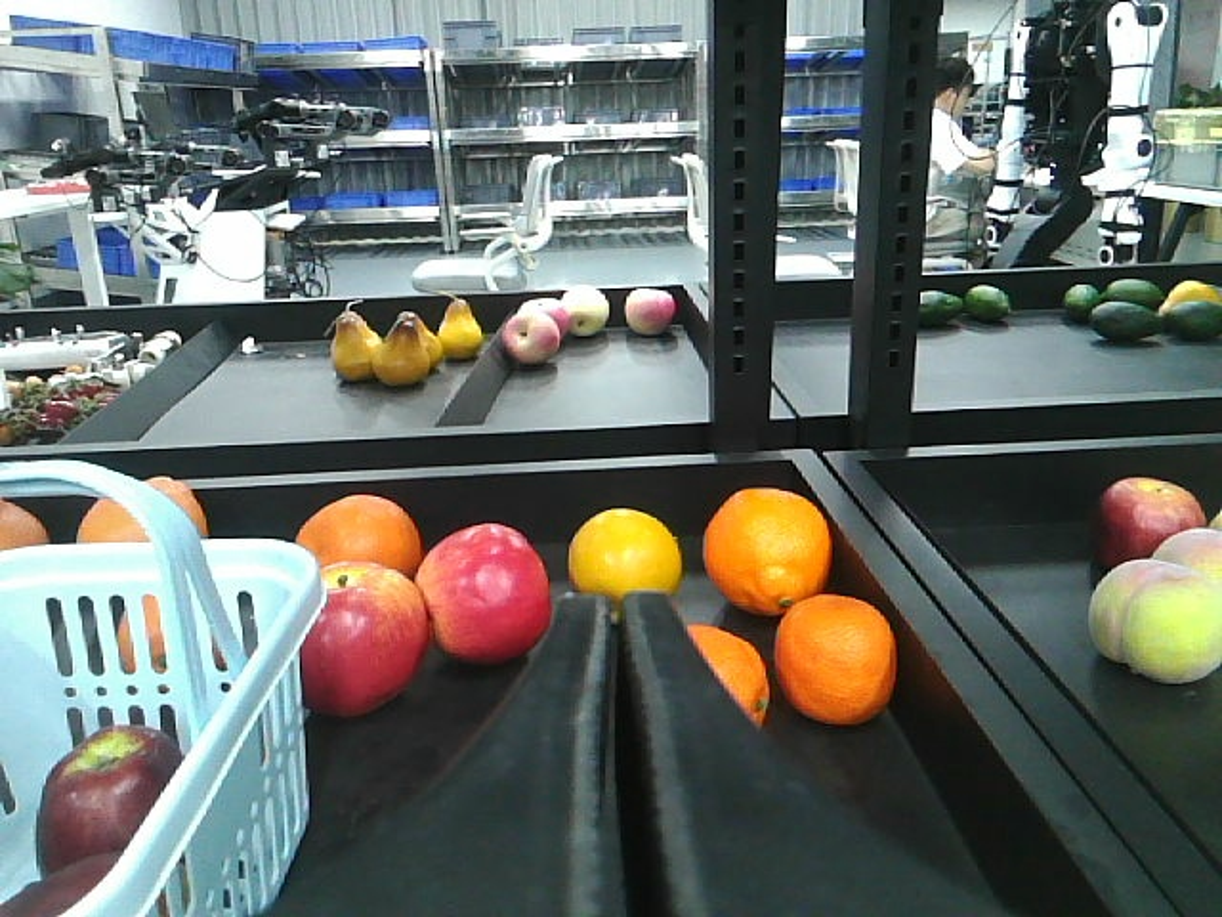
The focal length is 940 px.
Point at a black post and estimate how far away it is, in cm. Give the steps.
Pixel: (902, 29)
Edges: (857, 221), (922, 224)
Apparent size = sqrt((922 - 857)^2 + (224 - 221)^2) = 65 px
Actual size ≈ 5.2 cm
Depth = focal length * actual size / apparent size = 940 * 5.2 / 65 = 75.2 cm
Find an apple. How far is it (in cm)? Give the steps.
Pixel: (482, 577)
Edges: (465, 528), (509, 660)
Apparent size = sqrt((509 - 465)^2 + (660 - 528)^2) = 139 px
Actual size ≈ 9.3 cm
Depth = focal length * actual size / apparent size = 940 * 9.3 / 139 = 62.9 cm
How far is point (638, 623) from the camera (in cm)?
10.6
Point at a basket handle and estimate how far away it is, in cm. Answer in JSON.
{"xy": [48, 476], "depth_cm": 36.4}
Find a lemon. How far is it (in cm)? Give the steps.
Pixel: (621, 553)
Edges: (569, 555), (680, 555)
Apparent size = 680 - 569 = 111 px
Actual size ≈ 7.9 cm
Depth = focal length * actual size / apparent size = 940 * 7.9 / 111 = 66.9 cm
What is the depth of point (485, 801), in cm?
7.2
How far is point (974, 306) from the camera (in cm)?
154.2
